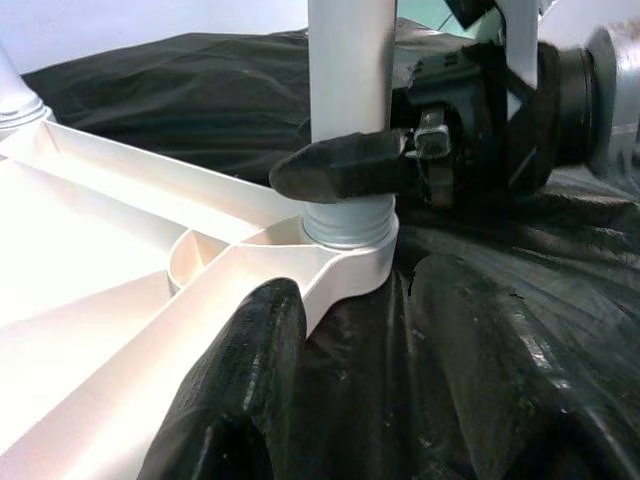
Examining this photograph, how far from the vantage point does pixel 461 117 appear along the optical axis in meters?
0.143

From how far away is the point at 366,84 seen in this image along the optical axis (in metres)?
0.152

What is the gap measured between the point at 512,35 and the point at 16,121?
0.321 metres

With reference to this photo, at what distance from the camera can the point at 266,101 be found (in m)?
0.370

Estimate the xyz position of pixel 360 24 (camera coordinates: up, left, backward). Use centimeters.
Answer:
(7.5, -1.3, -14.2)

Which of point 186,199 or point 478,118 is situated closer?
point 478,118

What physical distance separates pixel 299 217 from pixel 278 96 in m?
0.215

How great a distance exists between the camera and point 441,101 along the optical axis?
0.481 ft

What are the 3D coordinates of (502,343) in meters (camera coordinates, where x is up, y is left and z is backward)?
(-0.017, -0.028, -0.064)

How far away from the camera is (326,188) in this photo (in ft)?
0.541

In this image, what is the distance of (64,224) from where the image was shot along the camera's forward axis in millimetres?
247

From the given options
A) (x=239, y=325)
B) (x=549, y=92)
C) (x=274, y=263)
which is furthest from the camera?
(x=274, y=263)

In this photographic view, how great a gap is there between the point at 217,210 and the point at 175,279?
0.176 feet

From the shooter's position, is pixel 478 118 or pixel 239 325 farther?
pixel 478 118

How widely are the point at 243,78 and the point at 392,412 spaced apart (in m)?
0.353

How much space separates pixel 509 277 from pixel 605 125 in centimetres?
9.4

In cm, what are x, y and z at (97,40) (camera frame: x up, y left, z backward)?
(23.0, 26.2, -46.5)

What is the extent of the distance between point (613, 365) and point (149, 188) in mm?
263

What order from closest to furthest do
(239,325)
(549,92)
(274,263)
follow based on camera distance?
1. (239,325)
2. (549,92)
3. (274,263)

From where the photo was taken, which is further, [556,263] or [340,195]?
[556,263]

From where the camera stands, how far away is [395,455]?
0.150 metres

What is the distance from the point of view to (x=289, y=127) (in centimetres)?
33.4

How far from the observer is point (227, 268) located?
197 mm
